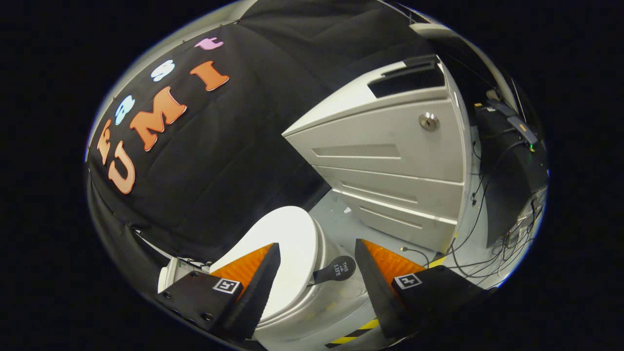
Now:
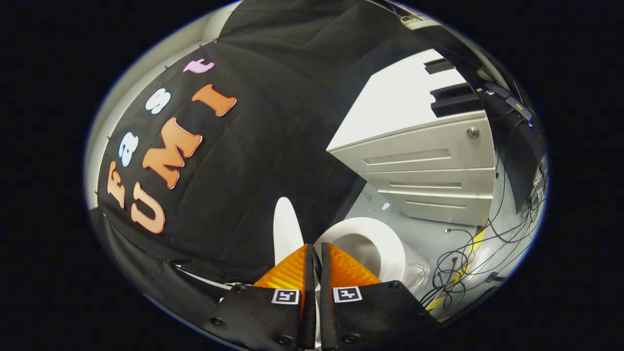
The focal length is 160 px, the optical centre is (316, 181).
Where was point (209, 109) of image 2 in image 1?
[201, 83]
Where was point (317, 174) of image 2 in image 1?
[286, 163]
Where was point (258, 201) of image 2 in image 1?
[221, 178]
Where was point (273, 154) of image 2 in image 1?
[247, 135]
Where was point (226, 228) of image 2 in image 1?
[187, 201]
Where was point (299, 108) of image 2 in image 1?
[286, 96]
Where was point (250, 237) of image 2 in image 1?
[208, 214]
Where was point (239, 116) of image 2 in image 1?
[226, 93]
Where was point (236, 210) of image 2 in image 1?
[199, 184]
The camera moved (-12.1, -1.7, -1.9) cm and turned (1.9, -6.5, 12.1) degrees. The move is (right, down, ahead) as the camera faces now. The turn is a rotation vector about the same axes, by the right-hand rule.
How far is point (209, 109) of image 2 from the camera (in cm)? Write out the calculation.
Match in image 1: (201, 83)
Lens distortion: too large to triangulate
Depth ≈ 80.7 cm
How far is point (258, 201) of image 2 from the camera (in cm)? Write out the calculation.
Match in image 1: (221, 178)
Lens distortion: too large to triangulate
Depth ≈ 103.6 cm
